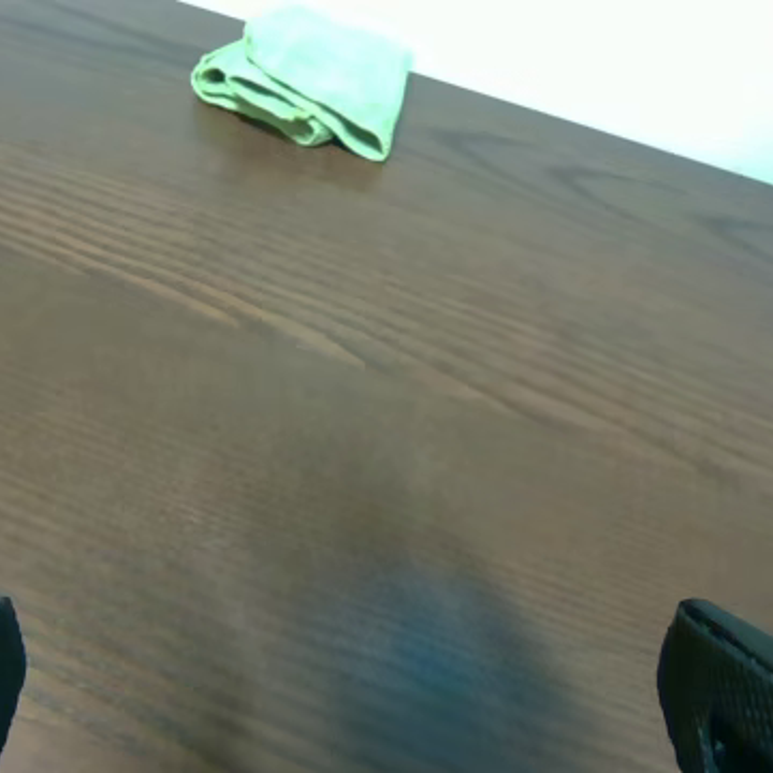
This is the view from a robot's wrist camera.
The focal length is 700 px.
Query: Measure the sideways offset of the cloth near (310, 76) from the jaws. A rough figure will do. Tell me briefly.
Result: Maybe 17 mm to the left.
Query: camera image wise should i go up or down to be aiming at the cloth near (310, 76)
Tell me briefly.
Result: Up, as the camera sees it.
Query: Robot, how far forward along the gripper's axis is the cloth near (310, 76) from your fingertips? A rough figure will do. Tell me briefly.
Result: It's 408 mm.
